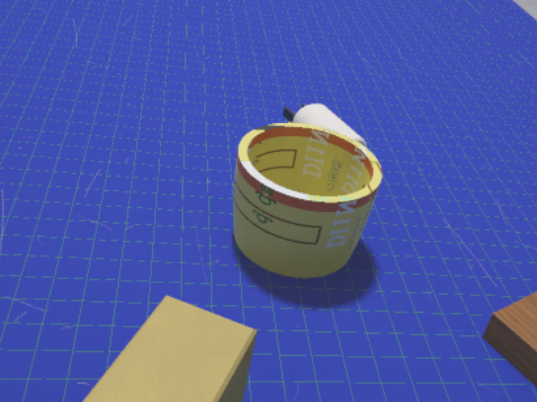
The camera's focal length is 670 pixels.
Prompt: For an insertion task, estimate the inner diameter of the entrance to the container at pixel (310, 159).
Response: 2.4 inches

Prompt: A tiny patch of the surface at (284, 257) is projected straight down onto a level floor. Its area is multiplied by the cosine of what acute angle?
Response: 82°

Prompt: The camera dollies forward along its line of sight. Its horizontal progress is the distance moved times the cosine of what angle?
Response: 35°

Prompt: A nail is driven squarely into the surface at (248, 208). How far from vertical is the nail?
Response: 86°

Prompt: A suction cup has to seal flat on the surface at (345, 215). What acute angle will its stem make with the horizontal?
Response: 2°

